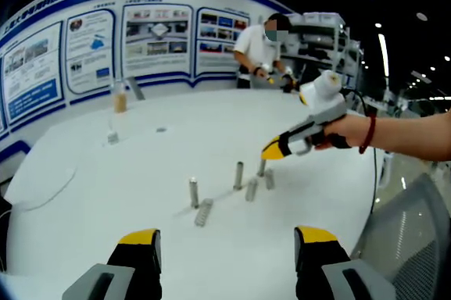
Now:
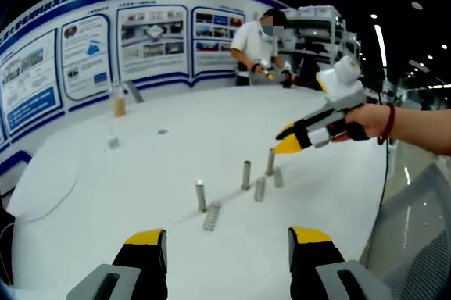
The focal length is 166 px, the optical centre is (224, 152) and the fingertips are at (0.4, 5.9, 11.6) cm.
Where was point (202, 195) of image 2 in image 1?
[195, 192]
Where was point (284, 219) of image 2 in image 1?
[274, 220]
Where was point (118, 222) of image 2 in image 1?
[114, 215]
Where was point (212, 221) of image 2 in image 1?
[203, 218]
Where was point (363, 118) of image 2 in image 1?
[343, 130]
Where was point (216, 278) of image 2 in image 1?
[206, 273]
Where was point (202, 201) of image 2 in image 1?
[194, 198]
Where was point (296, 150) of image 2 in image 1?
[279, 157]
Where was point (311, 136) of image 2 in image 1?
[291, 146]
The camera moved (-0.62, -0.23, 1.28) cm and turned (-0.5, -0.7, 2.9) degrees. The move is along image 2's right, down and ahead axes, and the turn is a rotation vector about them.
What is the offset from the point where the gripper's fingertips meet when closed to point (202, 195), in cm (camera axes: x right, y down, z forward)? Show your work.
Same point in image 1: (195, 192)
Lens distortion: small
Without the rotation = (195, 192) rotated by (0.5, 0.7, -2.9) degrees = (199, 192)
Disparity in x = 199 - 202 = -3 px, too small to triangulate
Depth ≈ 23.8 cm
Right of the camera ≈ -3.3 cm
Down from the camera ≈ 6.4 cm
From the fingertips = (right, down, depth) - fingertips = (-3.3, 6.4, 23.8) - (0.4, 5.9, 11.6) = (-3.7, 0.5, 12.2) cm
Between the fingers? no
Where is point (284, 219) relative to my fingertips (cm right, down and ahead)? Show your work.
Same point in image 1: (274, 220)
Lens distortion: too large to triangulate
Depth ≈ 23.7 cm
Right of the camera ≈ 9.6 cm
Down from the camera ≈ 10.8 cm
From the fingertips = (right, down, depth) - fingertips = (9.6, 10.8, 23.7) - (0.4, 5.9, 11.6) = (9.2, 4.9, 12.1) cm
Between the fingers? no
